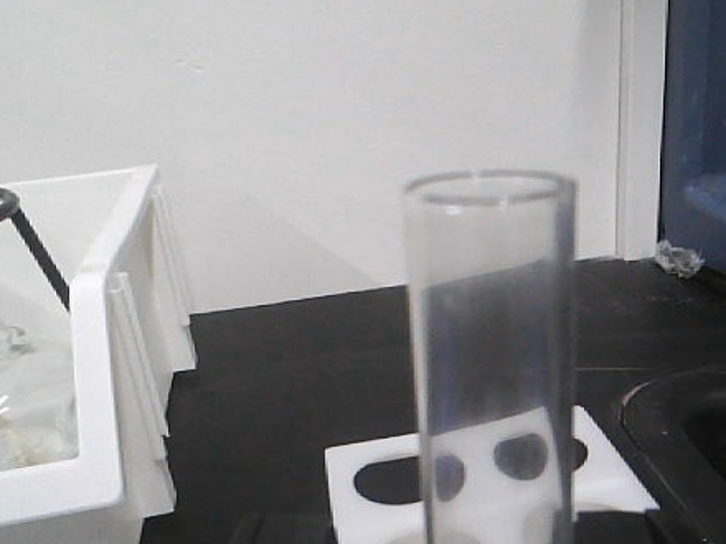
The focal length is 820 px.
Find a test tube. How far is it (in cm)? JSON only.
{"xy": [489, 231], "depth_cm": 8.8}
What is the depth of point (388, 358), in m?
0.465
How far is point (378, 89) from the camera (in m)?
0.510
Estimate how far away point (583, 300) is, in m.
0.511
